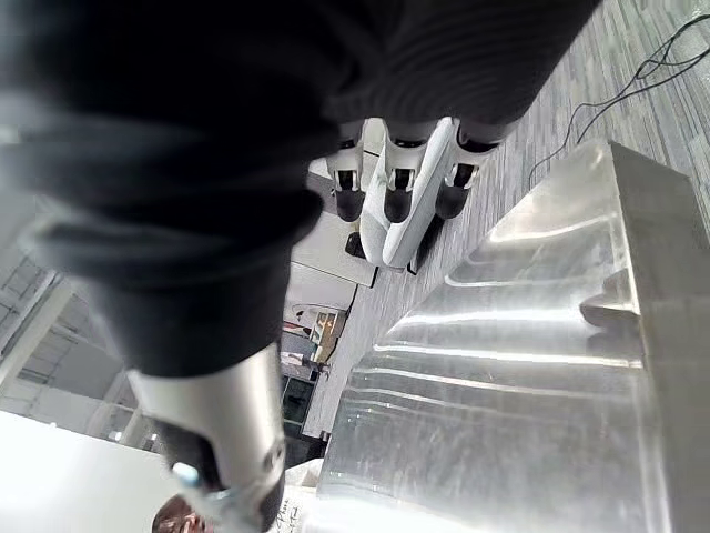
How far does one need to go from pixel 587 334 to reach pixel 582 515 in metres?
0.082

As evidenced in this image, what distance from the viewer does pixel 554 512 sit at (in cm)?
15.9

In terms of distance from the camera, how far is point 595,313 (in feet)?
0.561

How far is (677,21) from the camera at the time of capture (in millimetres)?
1049

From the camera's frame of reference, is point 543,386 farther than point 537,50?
Yes

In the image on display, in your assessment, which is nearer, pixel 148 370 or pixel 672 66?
pixel 148 370

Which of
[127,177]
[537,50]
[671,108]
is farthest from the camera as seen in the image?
[671,108]

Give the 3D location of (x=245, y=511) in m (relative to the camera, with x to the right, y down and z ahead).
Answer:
(-0.024, 0.056, 0.081)

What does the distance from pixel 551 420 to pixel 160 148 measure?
0.667ft

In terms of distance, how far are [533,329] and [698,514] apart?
110 millimetres

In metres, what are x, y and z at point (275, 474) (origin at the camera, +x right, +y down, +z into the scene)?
(-0.018, 0.049, 0.085)

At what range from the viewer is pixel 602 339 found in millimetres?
162

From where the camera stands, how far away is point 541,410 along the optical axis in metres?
0.181

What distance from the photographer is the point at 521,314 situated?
24.7 centimetres

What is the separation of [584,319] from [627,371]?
0.036 metres

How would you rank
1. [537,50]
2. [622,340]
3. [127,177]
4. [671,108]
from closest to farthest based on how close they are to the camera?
[127,177]
[537,50]
[622,340]
[671,108]

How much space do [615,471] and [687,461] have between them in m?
0.025

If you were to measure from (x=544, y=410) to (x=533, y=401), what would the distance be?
0.010 metres

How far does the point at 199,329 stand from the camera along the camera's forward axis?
6.1cm

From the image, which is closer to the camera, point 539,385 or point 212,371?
point 212,371

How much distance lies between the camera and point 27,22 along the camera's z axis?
0.038 metres

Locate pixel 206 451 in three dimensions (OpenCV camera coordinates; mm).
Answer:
(-30, 38, 73)

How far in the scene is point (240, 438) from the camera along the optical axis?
7.5 centimetres
